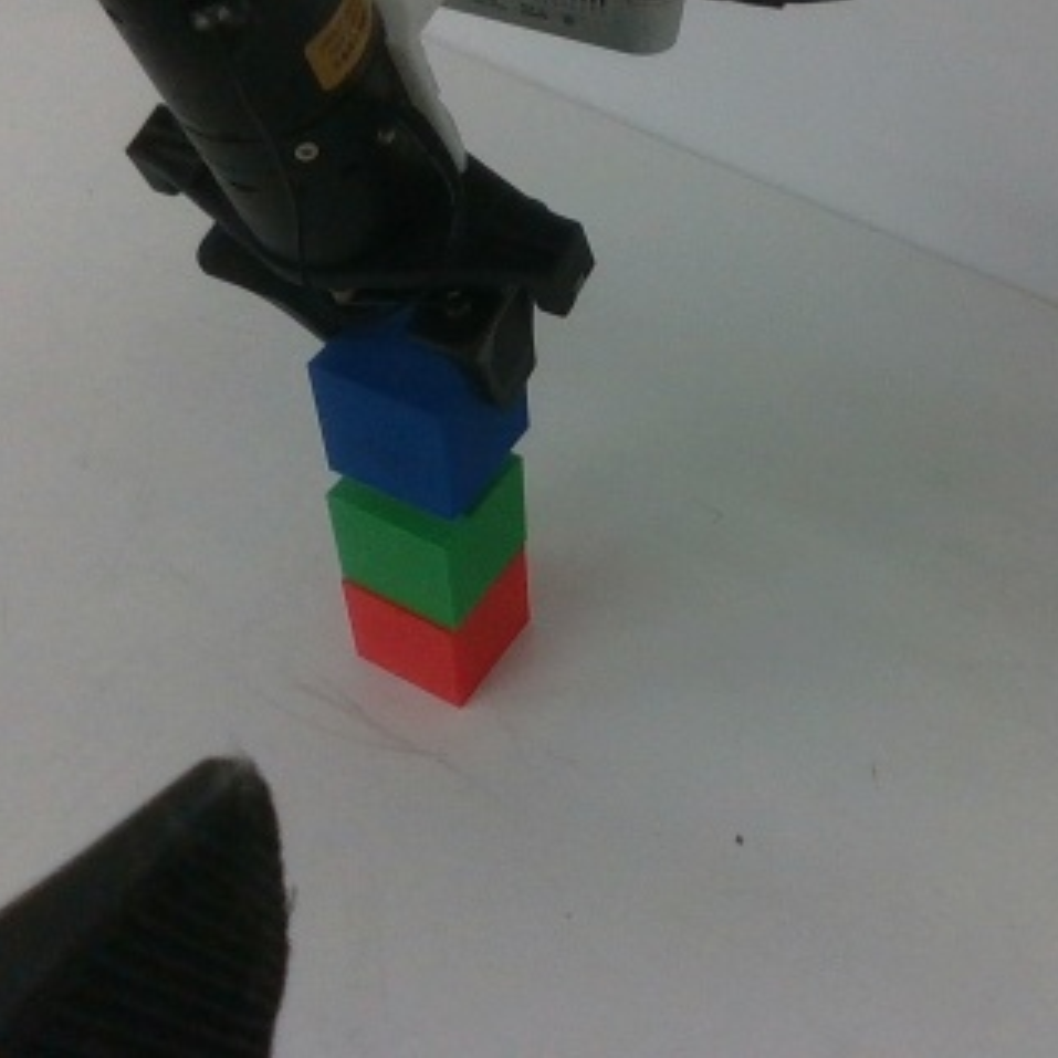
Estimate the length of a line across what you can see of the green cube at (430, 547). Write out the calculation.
Physical size ~ 6.8 cm
Endpoints: (339, 560), (527, 535)
Apparent size = sqrt((527 - 339)**2 + (560 - 535)**2) = 190 px
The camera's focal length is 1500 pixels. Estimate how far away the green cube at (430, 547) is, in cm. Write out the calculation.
Distance from the camera = focal length * physical size / apparent size = 1500 * 6.8 / 190 = 53.7 cm
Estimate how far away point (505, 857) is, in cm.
54.8
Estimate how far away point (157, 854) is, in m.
0.096
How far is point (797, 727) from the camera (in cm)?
58.8
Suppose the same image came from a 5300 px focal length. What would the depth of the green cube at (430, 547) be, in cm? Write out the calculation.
Distance from the camera = focal length * physical size / apparent size = 5300 * 6.8 / 190 = 189.7 cm
